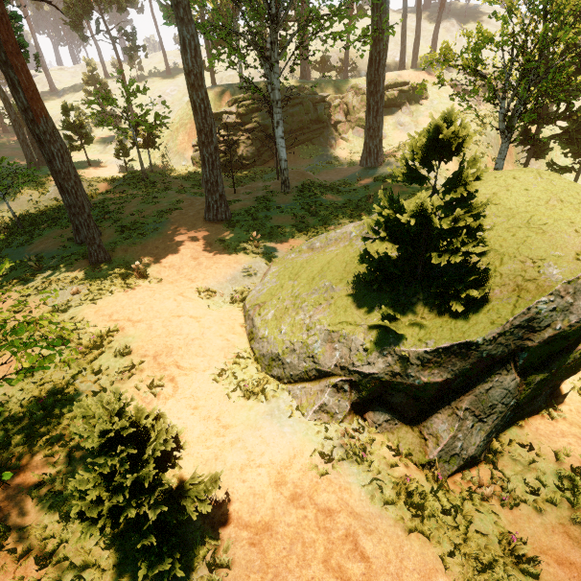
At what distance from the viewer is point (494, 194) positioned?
8637mm

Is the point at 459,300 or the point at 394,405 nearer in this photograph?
the point at 459,300

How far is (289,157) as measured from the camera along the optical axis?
35.1 meters

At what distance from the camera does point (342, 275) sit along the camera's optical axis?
9.08 metres

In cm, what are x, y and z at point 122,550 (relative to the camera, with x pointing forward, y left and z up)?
(563, 306, -473)

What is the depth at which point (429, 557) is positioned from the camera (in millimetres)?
5540

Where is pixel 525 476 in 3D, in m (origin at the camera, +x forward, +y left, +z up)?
(6.84, -5.18, -4.09)

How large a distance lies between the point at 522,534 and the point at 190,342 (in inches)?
366

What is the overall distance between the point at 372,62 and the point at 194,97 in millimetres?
15847

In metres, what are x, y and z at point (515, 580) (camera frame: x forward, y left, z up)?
(5.34, -3.85, -4.97)

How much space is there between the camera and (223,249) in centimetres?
1506

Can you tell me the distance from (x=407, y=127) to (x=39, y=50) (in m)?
82.4

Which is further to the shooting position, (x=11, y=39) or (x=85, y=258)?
(x=85, y=258)

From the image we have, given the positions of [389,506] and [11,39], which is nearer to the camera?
[389,506]

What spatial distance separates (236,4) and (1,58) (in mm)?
12079

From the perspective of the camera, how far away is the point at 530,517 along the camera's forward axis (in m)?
6.35

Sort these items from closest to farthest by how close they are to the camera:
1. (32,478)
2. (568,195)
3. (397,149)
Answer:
(32,478)
(568,195)
(397,149)

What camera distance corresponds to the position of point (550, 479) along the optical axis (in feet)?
21.9

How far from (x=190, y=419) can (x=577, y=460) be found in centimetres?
897

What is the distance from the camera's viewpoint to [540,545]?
602cm

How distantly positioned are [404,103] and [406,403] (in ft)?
131

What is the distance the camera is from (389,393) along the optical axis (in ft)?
23.3

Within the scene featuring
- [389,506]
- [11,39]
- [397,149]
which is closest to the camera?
[389,506]
